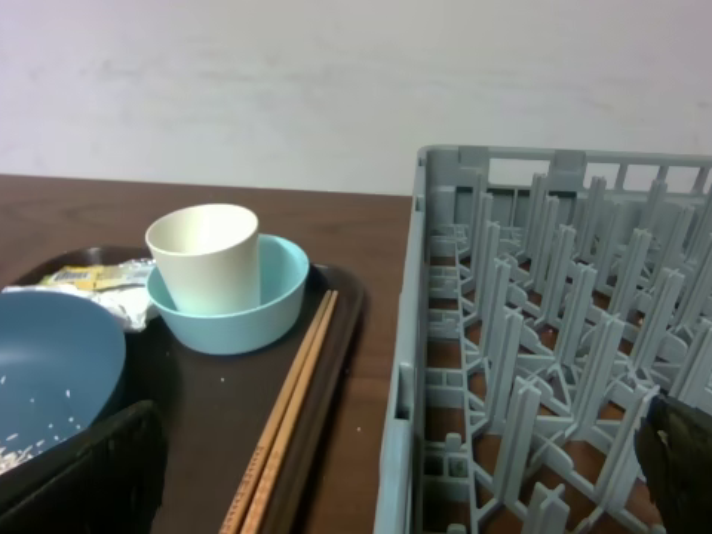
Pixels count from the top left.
Distance of pixel (257, 386) from camera < 710 mm? Answer yes or no.
yes

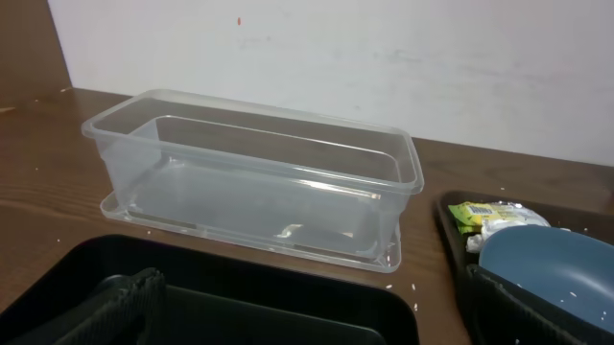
Distance of pixel (490, 90) from camera < 1000 mm? Answer yes or no.
yes

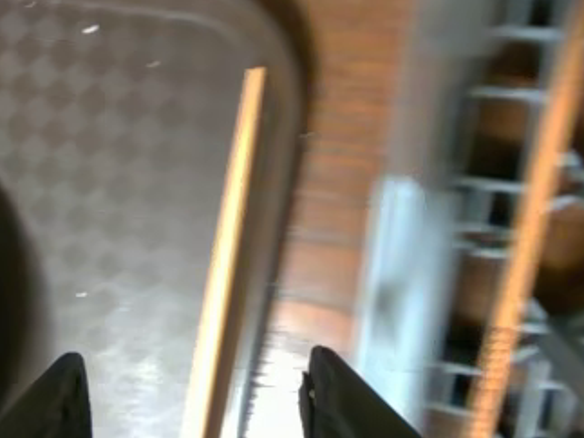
Distance of pixel (261, 53) from camera < 100 mm? Answer yes or no.
no

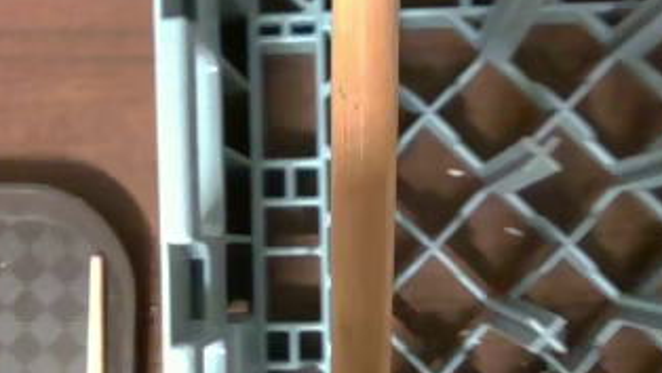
Distance of pixel (376, 199) from camera < 100 mm? Answer yes or no.
yes

